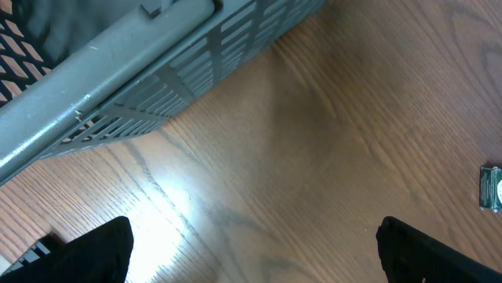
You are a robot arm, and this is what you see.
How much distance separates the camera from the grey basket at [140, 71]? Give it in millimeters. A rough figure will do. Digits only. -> 123
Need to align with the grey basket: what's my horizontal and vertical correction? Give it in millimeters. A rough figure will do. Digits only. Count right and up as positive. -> -54, 49
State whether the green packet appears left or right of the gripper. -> right
